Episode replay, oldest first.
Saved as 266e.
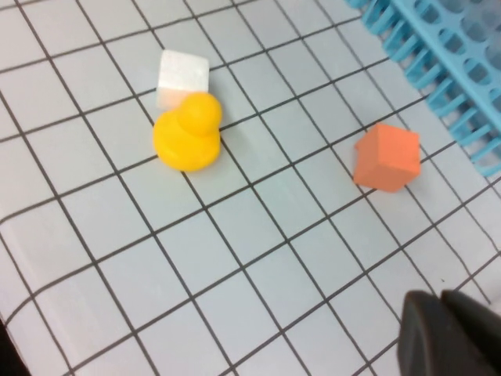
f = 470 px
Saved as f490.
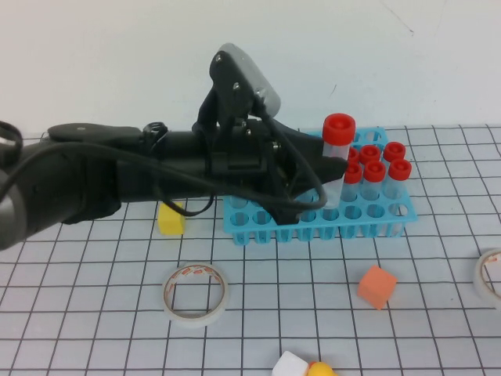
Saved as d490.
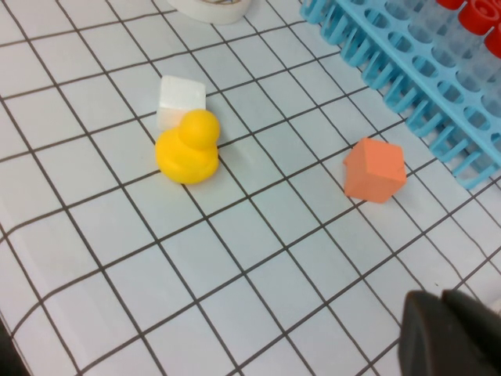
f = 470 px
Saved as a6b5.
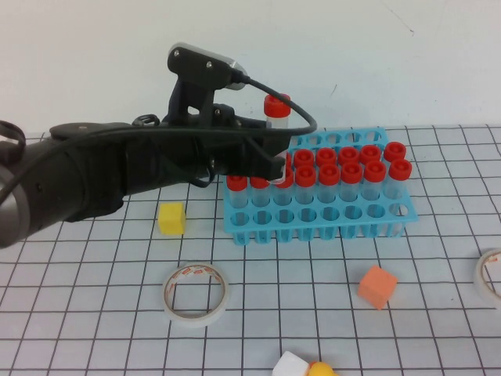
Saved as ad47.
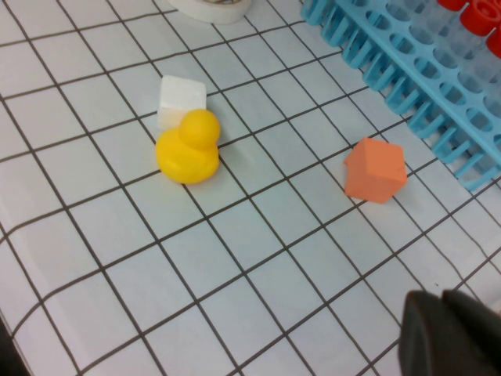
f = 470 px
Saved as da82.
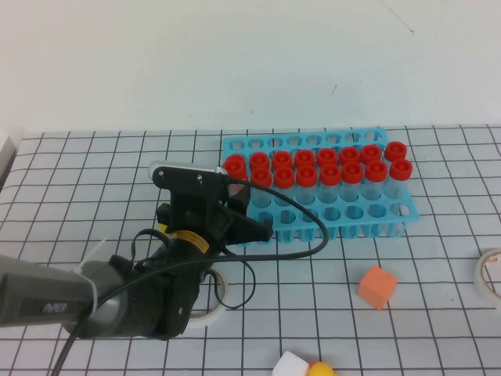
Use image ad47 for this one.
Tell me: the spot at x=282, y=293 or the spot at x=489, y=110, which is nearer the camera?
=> Closer: the spot at x=282, y=293
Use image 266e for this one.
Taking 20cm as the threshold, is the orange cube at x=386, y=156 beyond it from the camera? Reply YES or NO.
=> YES
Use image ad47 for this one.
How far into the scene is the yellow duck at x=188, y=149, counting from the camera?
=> 33.4cm from the camera.
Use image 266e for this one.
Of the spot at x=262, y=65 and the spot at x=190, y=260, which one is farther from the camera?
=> I'd go with the spot at x=262, y=65.
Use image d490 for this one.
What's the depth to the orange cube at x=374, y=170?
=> It's 36.1cm away.
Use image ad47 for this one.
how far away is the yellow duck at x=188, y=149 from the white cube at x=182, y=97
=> Roughly 4.6cm.
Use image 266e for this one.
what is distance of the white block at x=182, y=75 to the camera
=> It's about 32.7cm away.
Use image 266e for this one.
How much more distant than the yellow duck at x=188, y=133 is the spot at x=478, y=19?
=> It's 10.2cm deeper.
